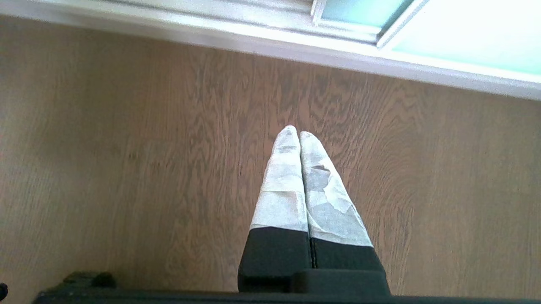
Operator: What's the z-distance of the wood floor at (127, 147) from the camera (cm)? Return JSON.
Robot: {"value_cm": 57.2}
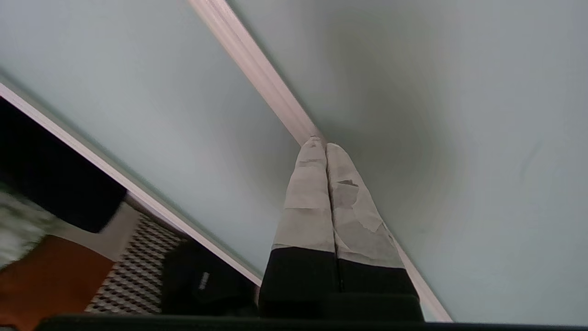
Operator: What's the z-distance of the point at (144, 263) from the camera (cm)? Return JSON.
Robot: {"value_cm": 83.3}
